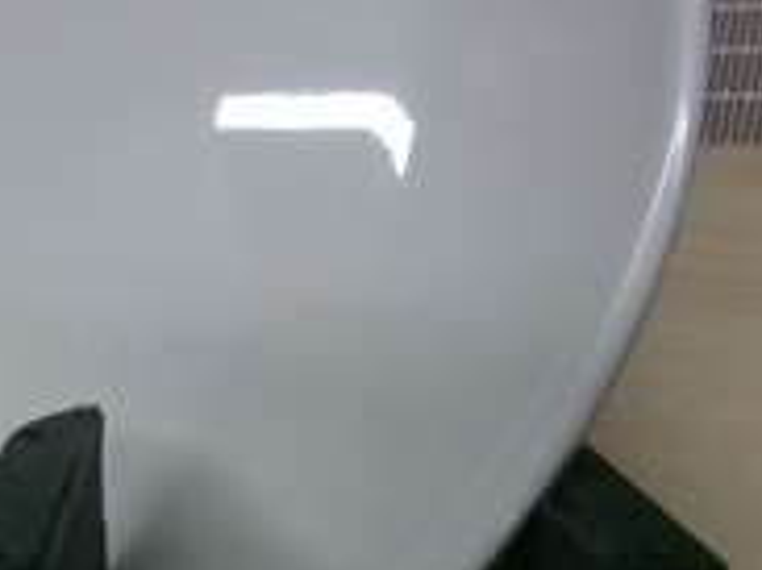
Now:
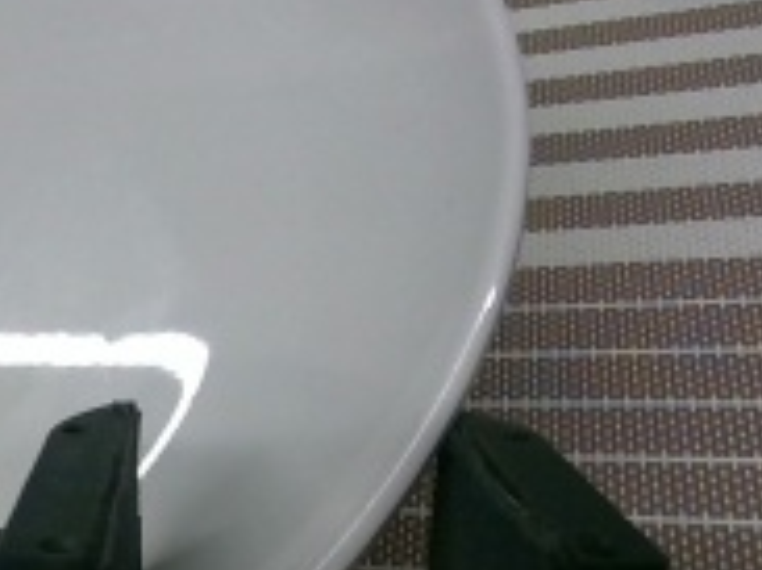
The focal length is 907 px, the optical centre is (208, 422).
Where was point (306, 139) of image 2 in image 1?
out of view
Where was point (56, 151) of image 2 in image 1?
out of view
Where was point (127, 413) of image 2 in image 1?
on the gripper
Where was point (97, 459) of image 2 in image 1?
on the gripper
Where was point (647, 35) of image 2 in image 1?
out of view
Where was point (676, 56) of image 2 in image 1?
out of view
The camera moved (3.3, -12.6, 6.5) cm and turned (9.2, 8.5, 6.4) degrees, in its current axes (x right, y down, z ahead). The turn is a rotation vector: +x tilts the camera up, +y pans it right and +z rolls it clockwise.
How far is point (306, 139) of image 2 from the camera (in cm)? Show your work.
Match in image 1: out of view, so can't triangulate
Depth by eye ≈ 12.8 cm
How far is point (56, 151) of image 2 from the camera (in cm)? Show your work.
Match in image 1: out of view, so can't triangulate
Depth by eye ≈ 16.4 cm
